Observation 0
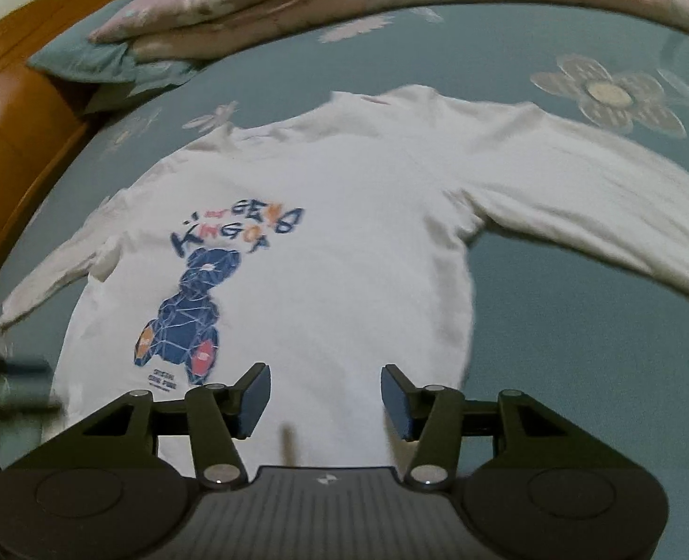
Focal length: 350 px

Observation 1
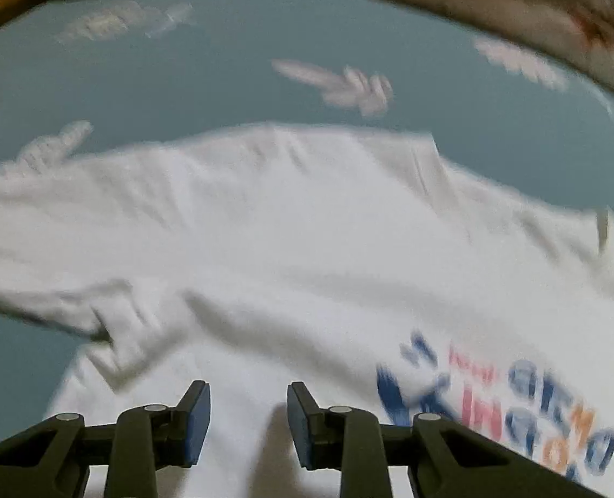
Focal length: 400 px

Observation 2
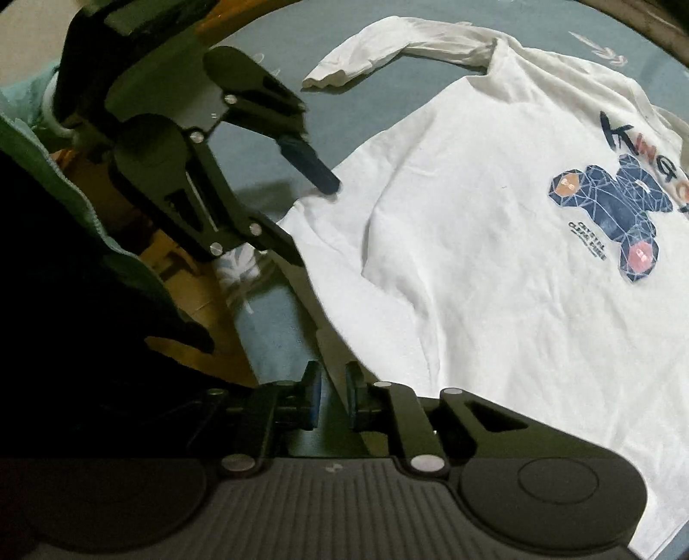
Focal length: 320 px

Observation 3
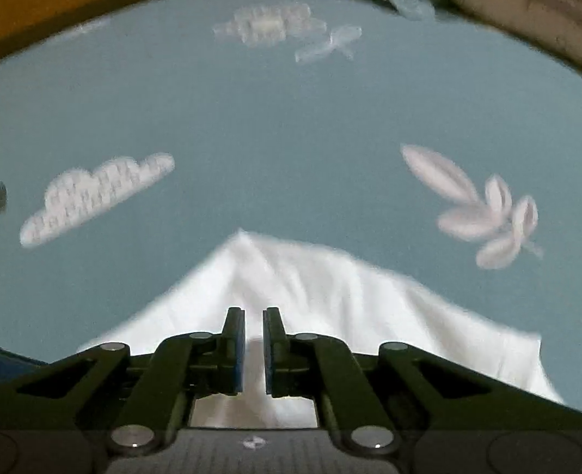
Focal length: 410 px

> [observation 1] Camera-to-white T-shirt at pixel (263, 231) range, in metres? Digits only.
0.223
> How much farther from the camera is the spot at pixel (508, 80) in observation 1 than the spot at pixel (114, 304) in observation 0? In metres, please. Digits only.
0.096
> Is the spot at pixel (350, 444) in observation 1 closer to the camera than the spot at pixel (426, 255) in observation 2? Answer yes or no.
yes
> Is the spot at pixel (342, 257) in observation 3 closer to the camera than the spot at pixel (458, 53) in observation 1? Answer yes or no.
yes
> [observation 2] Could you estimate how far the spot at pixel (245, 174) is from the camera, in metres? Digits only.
0.298
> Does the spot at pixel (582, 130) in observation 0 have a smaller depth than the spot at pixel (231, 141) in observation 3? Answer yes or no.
yes
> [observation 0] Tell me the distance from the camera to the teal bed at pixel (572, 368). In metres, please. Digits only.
0.152
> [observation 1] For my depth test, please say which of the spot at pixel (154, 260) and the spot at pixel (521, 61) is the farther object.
spot at pixel (521, 61)
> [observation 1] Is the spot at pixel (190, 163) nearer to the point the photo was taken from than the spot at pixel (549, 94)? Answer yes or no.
yes
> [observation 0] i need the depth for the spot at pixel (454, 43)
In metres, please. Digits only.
0.388
